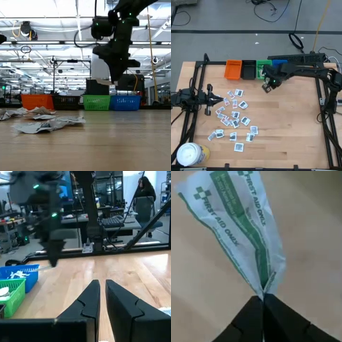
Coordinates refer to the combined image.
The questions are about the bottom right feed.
Which sits further from the lens, the point at (x=299, y=223) or the point at (x=246, y=250)? point at (x=299, y=223)
Find the distance between the point at (x=299, y=223) and the green-white strip wrapper seen at (x=234, y=203). Report lengths in millimeters. 94
From the camera, how far is the green-white strip wrapper seen at (x=234, y=203)? Report lengths in millimeters. 108
Is the point at (x=201, y=194) farther from the camera than the point at (x=176, y=325), or is it the other way around? point at (x=176, y=325)
